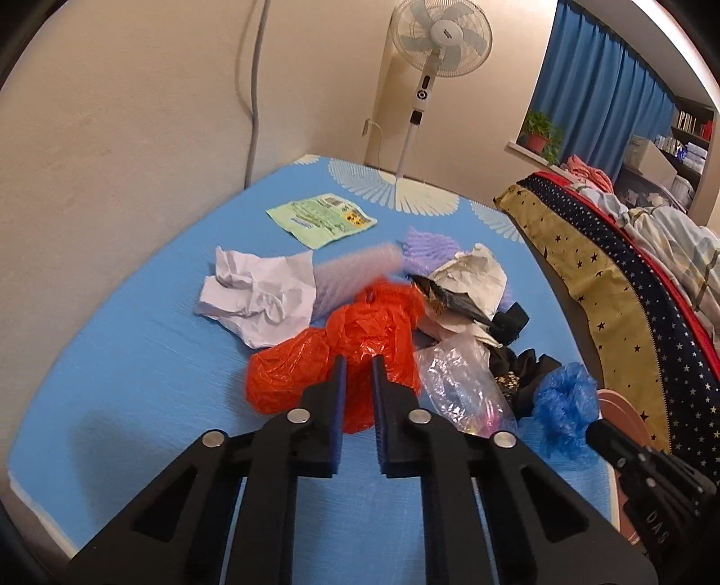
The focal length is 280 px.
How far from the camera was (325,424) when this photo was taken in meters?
0.08

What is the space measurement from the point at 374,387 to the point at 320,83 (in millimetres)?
579

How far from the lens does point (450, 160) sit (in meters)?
1.37

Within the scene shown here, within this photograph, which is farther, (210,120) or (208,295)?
(210,120)

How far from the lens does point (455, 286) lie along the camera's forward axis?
0.28m

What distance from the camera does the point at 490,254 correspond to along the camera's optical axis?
0.27 m

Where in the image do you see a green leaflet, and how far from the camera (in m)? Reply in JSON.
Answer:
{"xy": [322, 219], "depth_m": 0.333}

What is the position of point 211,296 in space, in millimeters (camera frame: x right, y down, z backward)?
(-114, 2, -190)

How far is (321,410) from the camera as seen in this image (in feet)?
0.27

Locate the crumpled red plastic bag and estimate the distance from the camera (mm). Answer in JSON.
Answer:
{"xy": [378, 324], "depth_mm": 143}

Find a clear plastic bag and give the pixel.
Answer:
(454, 383)

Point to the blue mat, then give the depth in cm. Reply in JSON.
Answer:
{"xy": [149, 360], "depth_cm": 14.5}

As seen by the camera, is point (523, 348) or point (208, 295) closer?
point (208, 295)

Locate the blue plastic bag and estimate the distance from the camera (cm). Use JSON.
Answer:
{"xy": [564, 401], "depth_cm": 12.6}

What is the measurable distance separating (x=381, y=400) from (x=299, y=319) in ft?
0.39

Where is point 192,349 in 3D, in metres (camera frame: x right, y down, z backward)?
(-0.117, 0.039, -0.165)

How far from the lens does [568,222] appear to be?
61.3 cm

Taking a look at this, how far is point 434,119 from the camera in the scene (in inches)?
48.21

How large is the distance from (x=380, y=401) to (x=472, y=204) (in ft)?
1.78

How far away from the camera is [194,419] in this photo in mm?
131

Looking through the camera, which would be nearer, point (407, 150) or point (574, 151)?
point (407, 150)

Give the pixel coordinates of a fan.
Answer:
(439,41)

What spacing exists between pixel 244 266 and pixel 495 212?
0.51 m
